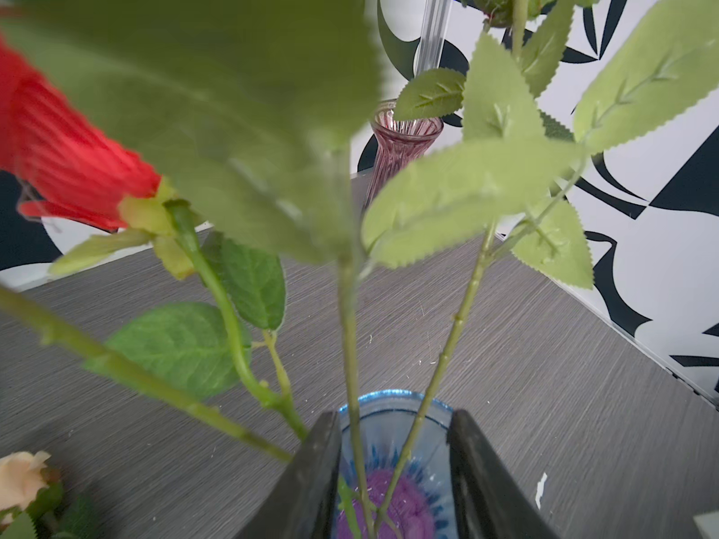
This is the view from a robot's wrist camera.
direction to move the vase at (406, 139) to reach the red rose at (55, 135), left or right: left
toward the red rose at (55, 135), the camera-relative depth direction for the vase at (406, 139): closer
